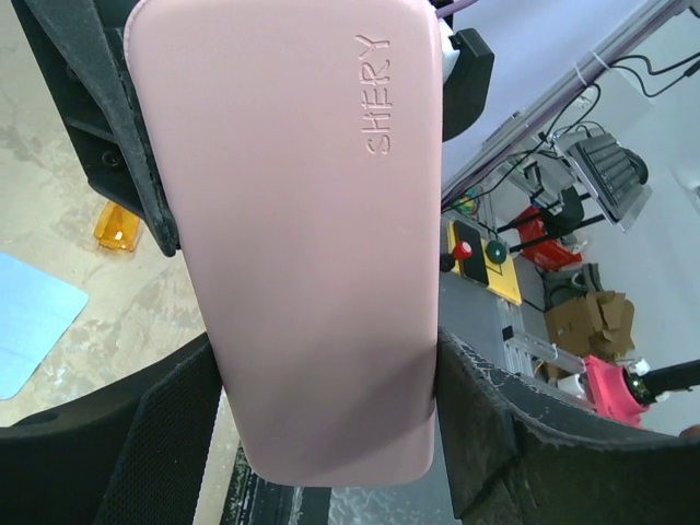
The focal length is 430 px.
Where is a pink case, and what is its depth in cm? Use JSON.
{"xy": [292, 112], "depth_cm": 9.5}
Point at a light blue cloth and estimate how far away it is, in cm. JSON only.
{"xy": [39, 305], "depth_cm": 46.4}
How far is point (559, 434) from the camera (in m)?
0.062
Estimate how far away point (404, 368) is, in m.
0.129
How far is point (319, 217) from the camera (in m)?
0.107
